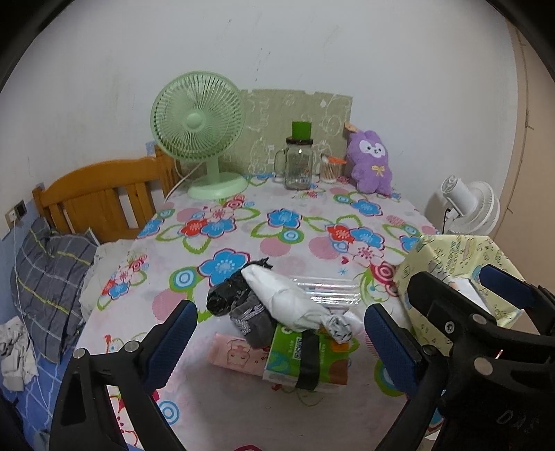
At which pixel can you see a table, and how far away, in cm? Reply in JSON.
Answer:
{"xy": [312, 222], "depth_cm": 43.4}

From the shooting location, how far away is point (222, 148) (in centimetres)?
43.9

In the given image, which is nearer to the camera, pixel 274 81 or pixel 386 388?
pixel 386 388

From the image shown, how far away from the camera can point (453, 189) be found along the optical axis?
56.1 cm

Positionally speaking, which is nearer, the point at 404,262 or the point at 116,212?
the point at 404,262

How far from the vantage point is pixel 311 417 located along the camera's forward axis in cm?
15.3

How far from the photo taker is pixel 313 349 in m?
0.170

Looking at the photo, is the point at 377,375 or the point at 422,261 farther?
the point at 422,261

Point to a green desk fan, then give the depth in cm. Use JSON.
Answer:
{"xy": [199, 132], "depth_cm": 38.0}

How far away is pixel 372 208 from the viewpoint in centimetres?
49.8

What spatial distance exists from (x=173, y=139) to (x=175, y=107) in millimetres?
73

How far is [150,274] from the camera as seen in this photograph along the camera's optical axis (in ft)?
0.987

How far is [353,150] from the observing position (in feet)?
1.871

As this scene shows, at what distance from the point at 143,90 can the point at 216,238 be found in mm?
580

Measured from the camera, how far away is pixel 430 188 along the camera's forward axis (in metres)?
0.730

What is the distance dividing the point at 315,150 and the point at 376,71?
0.362 metres

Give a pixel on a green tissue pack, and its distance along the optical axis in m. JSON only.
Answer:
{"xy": [305, 357], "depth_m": 0.163}

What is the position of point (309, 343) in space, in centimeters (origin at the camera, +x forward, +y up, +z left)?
(17.6, -9.1, -2.6)

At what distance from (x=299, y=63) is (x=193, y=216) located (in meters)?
0.533

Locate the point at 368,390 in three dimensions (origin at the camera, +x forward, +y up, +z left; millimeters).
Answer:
(171, -157, -94)

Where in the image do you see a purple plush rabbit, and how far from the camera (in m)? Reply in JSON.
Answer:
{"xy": [371, 161], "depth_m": 0.544}
